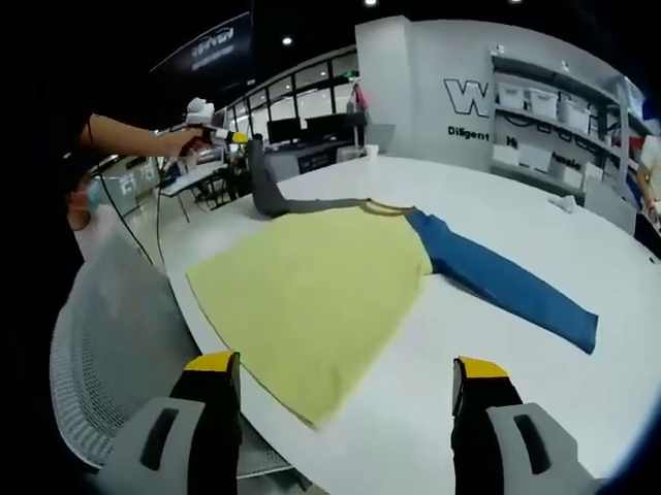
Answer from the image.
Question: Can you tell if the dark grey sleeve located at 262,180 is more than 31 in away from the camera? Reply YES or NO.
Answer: NO

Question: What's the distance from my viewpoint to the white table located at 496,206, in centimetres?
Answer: It's about 49.3 cm away.

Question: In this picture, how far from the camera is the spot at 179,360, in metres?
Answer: 0.193 m, roughly.

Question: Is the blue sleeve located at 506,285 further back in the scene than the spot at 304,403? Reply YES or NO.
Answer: YES

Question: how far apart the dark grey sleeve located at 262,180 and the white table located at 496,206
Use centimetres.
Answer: Roughly 64.1 cm in a straight line.

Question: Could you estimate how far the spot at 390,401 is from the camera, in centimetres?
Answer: 15.8 cm or so.

